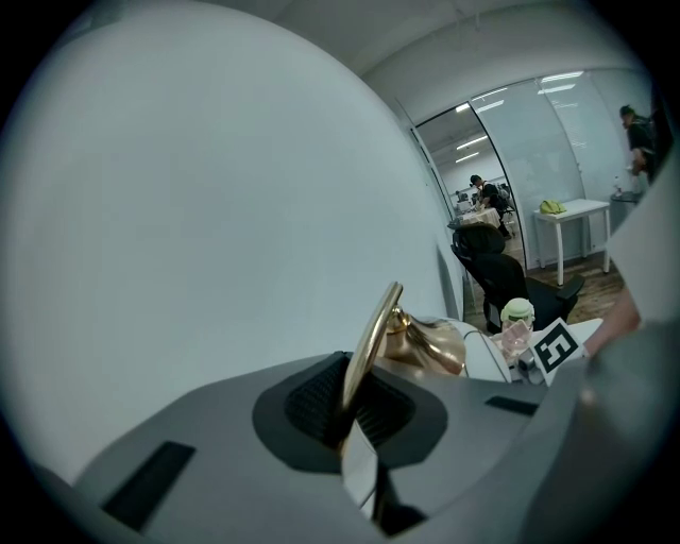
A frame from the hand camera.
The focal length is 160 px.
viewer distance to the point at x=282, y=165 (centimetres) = 19.6
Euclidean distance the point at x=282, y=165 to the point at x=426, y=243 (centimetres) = 64.9
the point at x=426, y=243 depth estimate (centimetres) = 65.3
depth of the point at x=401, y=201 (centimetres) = 52.2
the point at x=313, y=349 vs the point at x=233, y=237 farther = point at x=313, y=349
